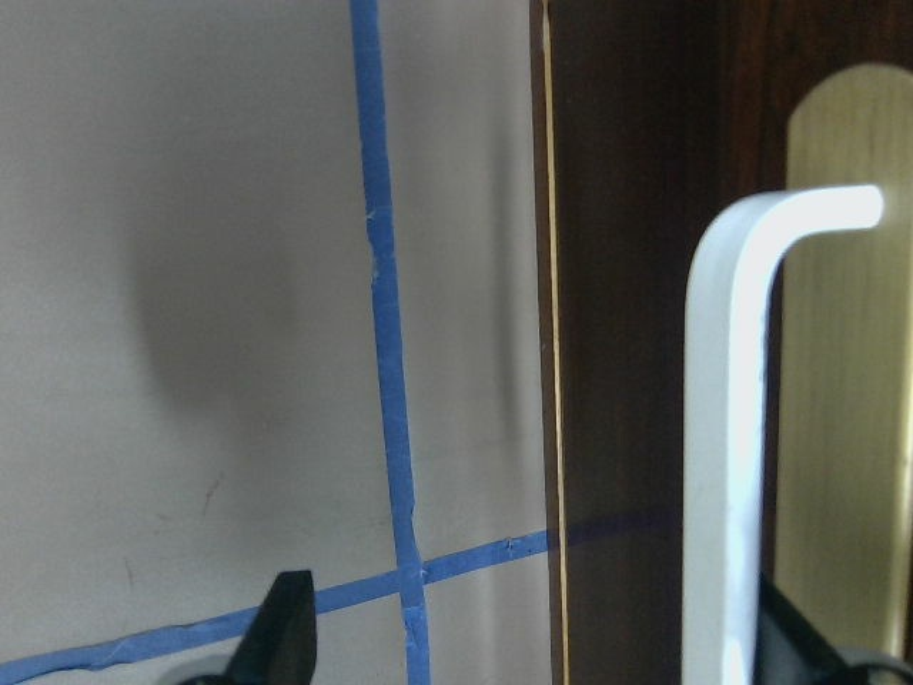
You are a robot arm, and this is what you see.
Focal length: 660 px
(1) What is the full left/right, up/down, forward/back move of the jaws toward the point at pixel (628, 286)? Reply in plain English.
Solution: That's 4.1 cm right, 7.0 cm up and 6.0 cm forward.
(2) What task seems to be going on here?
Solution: The gripper seems to be reaching for the white handle, perhaps to pull it.
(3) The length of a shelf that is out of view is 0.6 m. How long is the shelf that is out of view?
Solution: The shelf is 0.6 m long.
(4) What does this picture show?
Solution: A white curved handle stands in front of a brass-coloured plate on dark wood, beside a pale surface marked with blue tape, with dark gripper parts at the bottom edge.
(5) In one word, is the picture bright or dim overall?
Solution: Dim
